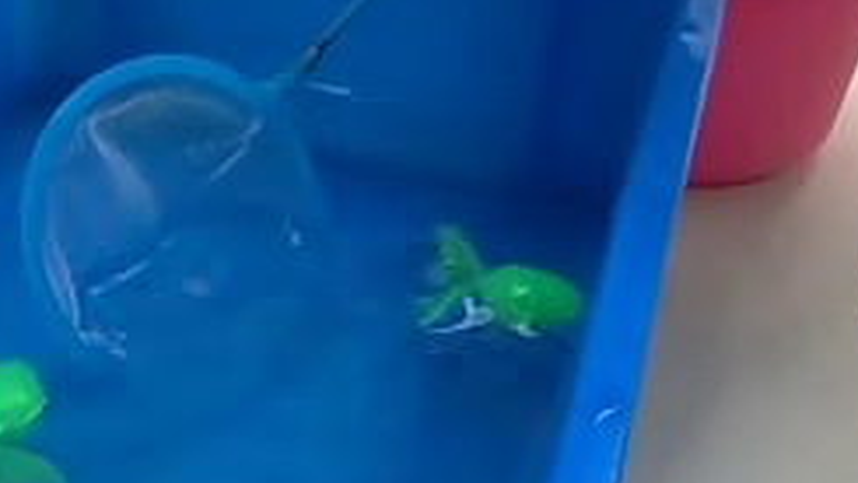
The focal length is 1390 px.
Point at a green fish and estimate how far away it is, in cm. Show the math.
Location: (516, 299)
Opposite edges: (445, 278), (574, 288)
Size in the image = √((574 - 445)² + (288 - 278)²) = 129 px
True size ≈ 3.0 cm
Depth = focal length · true size / size in the image = 1390 · 3.0 / 129 = 32.3 cm
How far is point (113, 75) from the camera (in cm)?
29.7
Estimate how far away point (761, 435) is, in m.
0.303
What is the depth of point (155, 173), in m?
0.321
